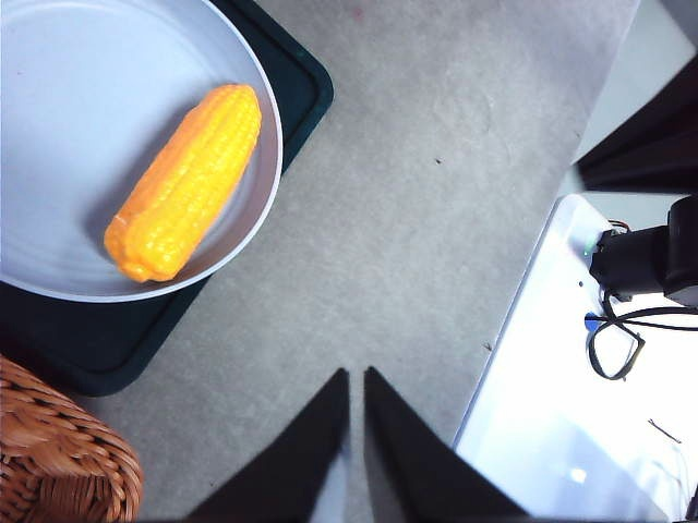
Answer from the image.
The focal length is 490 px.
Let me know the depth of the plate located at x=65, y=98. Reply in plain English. It's about 11.4 inches away.
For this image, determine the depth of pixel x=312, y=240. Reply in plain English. Around 14.0 inches.
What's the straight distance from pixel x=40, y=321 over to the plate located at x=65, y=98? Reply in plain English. Around 5.1 inches, point to point.
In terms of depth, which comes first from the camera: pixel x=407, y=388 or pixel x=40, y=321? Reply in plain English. Should be pixel x=40, y=321.
